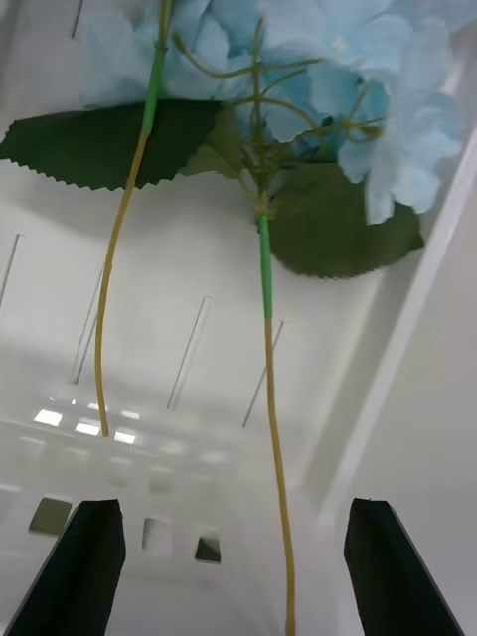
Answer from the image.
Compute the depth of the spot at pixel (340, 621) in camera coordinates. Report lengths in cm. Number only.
18.0
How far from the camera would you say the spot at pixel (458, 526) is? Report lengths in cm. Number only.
32.0
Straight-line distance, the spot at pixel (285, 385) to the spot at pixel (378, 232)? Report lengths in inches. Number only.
4.4
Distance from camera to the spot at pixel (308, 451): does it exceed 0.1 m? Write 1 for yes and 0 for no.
1
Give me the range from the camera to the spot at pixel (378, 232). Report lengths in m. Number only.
0.228
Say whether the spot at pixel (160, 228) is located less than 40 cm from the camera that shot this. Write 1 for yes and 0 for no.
1
